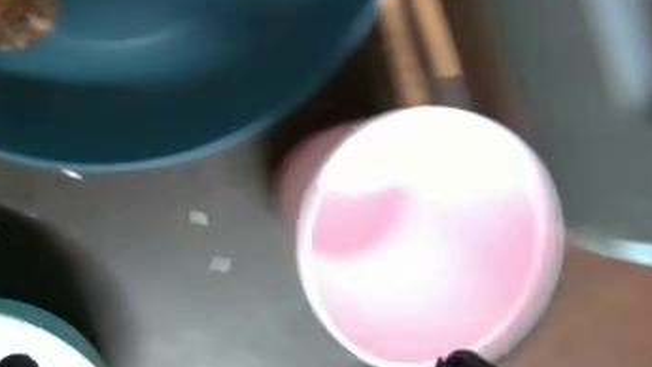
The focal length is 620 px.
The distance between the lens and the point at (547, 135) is 26.8 cm.
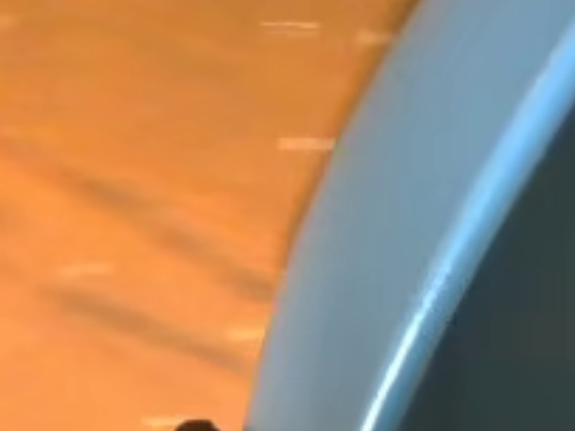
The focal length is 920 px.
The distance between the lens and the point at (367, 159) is 8.2 cm.
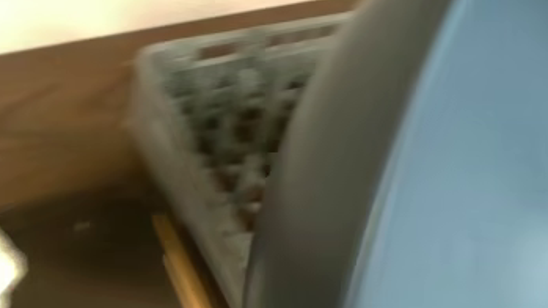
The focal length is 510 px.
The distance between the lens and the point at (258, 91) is 66.5 cm.
